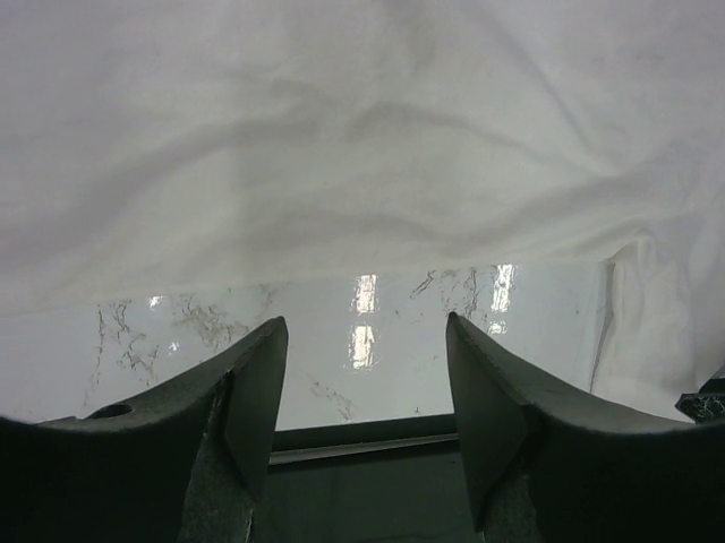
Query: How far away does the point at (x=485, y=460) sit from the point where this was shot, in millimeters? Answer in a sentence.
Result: That's 100 mm.
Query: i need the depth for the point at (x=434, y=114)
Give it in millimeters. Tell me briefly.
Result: Close to 249 mm.
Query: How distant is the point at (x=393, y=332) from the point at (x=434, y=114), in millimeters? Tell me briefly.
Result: Around 133 mm, point to point.
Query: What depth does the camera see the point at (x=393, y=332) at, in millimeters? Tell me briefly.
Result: About 285 mm.
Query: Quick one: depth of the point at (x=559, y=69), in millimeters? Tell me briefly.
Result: Around 260 mm.
